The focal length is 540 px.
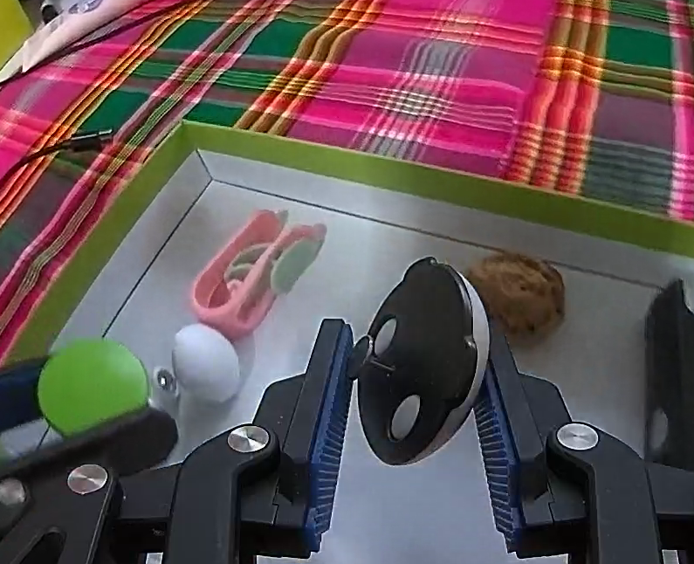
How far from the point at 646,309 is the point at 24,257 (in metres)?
0.273

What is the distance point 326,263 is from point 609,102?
0.142 meters

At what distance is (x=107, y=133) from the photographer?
26.3cm

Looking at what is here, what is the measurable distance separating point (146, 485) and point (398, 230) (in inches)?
5.31

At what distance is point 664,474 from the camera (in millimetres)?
72

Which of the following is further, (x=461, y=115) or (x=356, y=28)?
(x=356, y=28)

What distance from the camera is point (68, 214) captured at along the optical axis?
0.245 m

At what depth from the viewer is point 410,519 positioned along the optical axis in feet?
0.467

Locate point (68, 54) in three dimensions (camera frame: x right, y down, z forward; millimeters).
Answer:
(-220, -163, 346)

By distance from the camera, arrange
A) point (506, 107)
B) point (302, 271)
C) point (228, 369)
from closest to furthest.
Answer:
1. point (228, 369)
2. point (302, 271)
3. point (506, 107)

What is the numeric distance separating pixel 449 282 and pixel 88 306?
0.143 metres

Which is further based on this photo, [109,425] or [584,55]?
[584,55]

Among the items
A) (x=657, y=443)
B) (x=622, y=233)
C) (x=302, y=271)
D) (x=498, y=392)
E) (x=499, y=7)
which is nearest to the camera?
(x=498, y=392)

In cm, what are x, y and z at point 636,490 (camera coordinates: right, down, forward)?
(4.1, 3.2, 6.6)

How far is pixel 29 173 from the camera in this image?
27.4 centimetres

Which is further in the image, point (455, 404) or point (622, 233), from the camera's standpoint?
point (622, 233)

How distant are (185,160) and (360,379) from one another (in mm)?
134

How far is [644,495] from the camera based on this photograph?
6.5cm

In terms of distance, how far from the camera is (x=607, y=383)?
0.147m

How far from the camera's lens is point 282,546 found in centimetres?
7.5

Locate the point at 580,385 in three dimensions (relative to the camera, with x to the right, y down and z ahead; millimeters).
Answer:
(69, 33, 150)

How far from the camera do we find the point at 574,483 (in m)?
0.075

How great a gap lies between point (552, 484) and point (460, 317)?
0.036 meters
